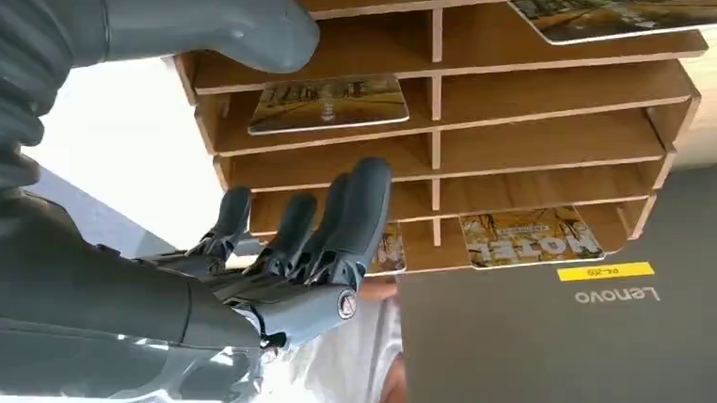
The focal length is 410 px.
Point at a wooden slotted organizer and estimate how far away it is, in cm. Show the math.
Position in the image: (568, 125)
Opposite edges: (196, 119), (691, 119)
Apparent span = 691 - 196 = 495 px
True span: about 20.6 cm
Depth = focal length * true span / apparent span = 410 * 20.6 / 495 = 17.1 cm
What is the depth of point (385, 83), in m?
0.159
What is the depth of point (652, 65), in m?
0.167
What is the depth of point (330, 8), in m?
0.144
